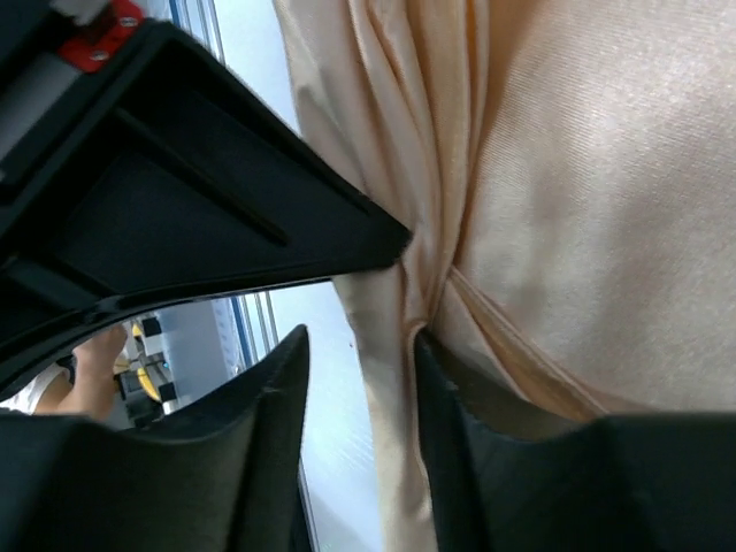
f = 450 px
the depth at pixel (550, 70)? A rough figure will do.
10 centimetres

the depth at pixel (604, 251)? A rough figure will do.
9 centimetres

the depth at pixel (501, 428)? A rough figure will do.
7 centimetres

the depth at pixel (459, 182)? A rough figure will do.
12 centimetres

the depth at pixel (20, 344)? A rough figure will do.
9 centimetres

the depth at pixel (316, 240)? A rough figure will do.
12 centimetres

